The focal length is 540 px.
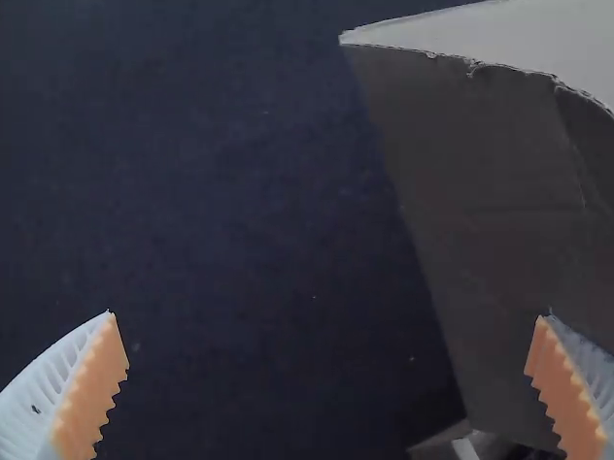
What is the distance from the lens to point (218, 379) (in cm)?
24.9

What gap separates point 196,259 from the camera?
0.277m

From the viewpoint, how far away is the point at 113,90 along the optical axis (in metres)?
0.332

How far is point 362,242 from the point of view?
28.2 cm

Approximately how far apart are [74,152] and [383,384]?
232 millimetres

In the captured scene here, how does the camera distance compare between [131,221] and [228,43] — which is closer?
[131,221]

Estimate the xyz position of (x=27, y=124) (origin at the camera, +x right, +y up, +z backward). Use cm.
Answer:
(-20.0, 7.6, -32.2)

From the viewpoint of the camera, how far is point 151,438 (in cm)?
23.4

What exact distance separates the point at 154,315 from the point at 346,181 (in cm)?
12.8

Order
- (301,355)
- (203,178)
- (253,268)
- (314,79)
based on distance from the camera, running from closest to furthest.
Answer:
(301,355) < (253,268) < (203,178) < (314,79)

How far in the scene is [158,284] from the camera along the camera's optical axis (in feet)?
0.888

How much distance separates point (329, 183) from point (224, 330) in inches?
3.92

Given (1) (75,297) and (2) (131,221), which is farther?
(2) (131,221)

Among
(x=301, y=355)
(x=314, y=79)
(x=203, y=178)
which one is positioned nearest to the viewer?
(x=301, y=355)

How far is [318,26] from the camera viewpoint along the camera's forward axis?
14.06 inches

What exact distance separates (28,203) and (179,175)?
10.4 cm

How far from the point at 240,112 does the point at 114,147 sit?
83mm

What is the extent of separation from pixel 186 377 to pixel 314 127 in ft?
0.532

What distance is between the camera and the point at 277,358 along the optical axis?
0.833 ft

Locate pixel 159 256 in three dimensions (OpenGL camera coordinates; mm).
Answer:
(-79, -14, -278)

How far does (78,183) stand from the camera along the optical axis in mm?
299

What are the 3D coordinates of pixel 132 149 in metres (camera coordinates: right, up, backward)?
(-0.107, 0.049, -0.309)
